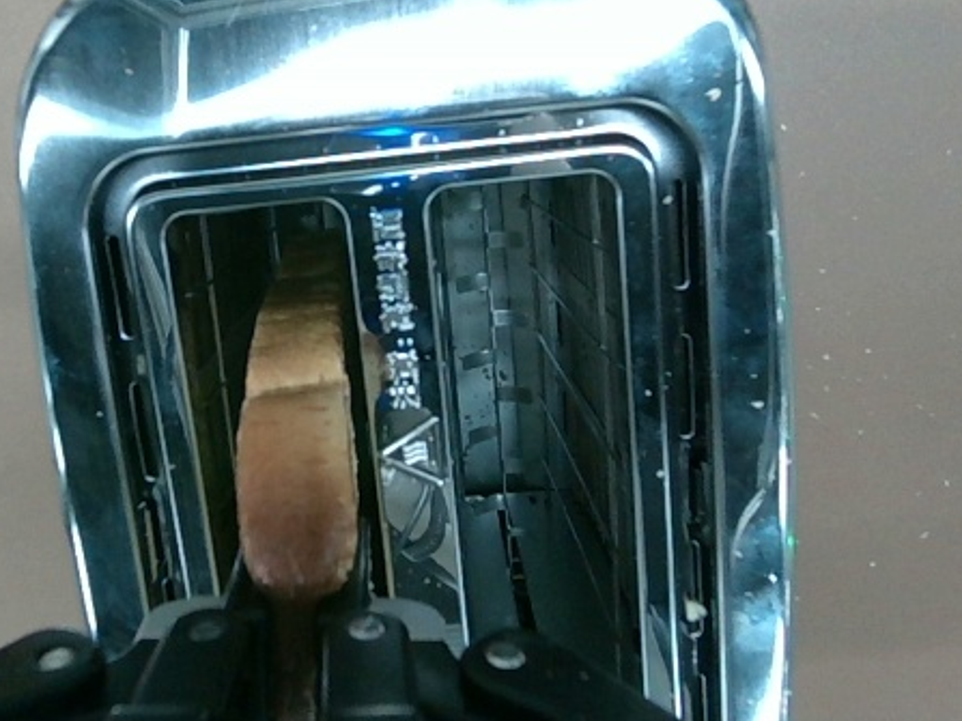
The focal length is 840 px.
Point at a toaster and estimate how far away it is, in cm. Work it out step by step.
Location: (496, 82)
Edges: (41, 347), (784, 312)
Size in pixels = √((784 − 41)² + (347 − 312)²) = 744 px
True size ≈ 14.9 cm
Distance = focal length × true size ÷ size in pixels = 840 × 14.9 ÷ 744 = 16.8 cm
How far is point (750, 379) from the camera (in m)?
0.162
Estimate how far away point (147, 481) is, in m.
0.176
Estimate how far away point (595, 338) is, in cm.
18.3
